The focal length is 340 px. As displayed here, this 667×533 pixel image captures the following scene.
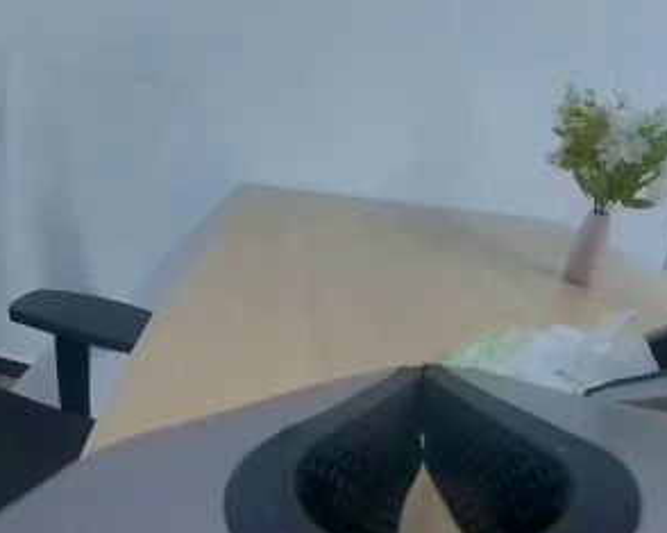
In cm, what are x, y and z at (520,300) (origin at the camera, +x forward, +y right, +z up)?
(41.5, 24.6, -5.3)

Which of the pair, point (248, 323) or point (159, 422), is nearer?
point (159, 422)

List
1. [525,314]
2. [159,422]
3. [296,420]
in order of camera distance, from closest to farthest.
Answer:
[296,420]
[159,422]
[525,314]

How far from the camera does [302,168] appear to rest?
836 mm

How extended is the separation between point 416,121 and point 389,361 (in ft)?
2.335

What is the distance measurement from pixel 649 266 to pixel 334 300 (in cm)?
80.8

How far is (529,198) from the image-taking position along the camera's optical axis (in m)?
0.936

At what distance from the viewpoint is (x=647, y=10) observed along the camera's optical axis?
2.240 feet

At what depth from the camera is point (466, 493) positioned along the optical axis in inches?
3.37

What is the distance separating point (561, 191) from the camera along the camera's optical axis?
0.941m

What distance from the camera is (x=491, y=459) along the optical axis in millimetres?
76

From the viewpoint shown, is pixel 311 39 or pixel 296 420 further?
pixel 311 39

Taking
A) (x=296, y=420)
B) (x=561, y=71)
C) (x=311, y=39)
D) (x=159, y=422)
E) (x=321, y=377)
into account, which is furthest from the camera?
(x=561, y=71)

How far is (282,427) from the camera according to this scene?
85 millimetres

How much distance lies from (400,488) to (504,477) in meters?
0.039

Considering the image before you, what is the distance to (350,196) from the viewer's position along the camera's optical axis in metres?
0.864

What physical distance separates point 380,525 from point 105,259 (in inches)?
39.77

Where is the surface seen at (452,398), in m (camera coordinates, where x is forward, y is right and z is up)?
(0.092, 0.032, -0.038)

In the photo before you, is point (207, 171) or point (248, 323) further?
point (207, 171)

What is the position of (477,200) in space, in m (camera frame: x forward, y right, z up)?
(0.918, 0.415, 0.187)

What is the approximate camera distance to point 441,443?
9.8 centimetres

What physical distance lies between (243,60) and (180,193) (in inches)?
13.94

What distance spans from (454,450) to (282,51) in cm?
84.9
